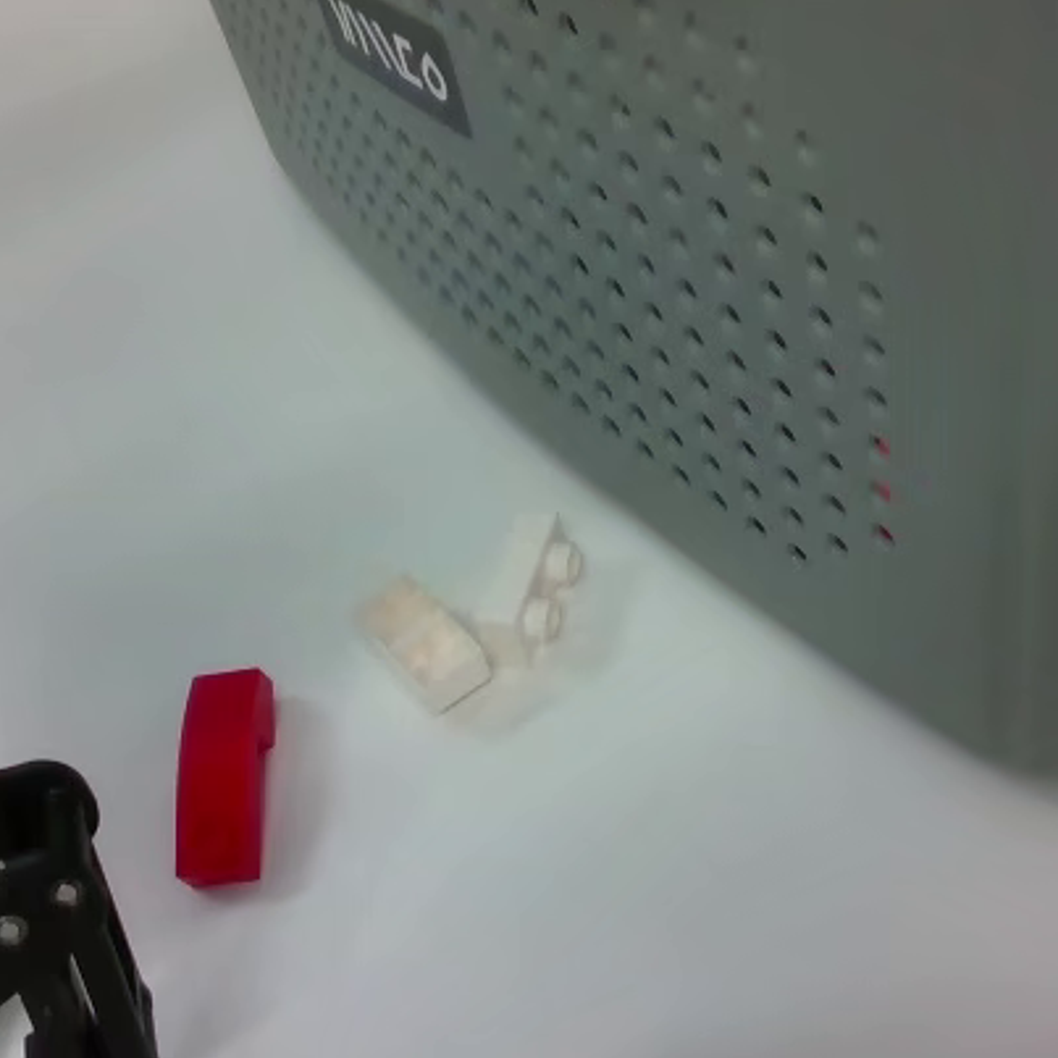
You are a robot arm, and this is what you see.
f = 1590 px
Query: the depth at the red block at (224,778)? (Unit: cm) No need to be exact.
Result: 32 cm.
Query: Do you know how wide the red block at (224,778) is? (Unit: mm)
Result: Around 17 mm, I'd say.
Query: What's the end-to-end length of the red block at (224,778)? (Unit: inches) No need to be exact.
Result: I'd say 2 in.
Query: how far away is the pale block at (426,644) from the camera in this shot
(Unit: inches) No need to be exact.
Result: Approximately 13 in.
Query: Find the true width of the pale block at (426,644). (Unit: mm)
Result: 17 mm or so.
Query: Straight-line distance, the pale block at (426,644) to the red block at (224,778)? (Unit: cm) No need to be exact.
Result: Roughly 5 cm.
